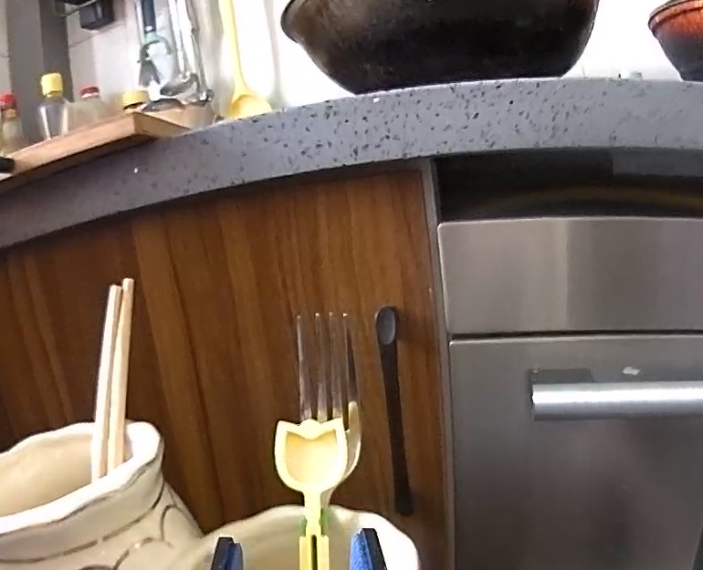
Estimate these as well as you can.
The actual distance between the point at (x=698, y=568) and the point at (x=30, y=263) is close to 61.0cm.
The actual distance between the point at (x=605, y=371) and the point at (x=234, y=426) is close to 27.3cm.
The actual distance between the point at (x=494, y=183) and the point at (x=623, y=66) is close to 63.5cm.
As far as I can tell, the point at (x=334, y=230) is 37.1cm from the camera.
The point at (x=698, y=568) has a depth from the camera of 34.3cm.
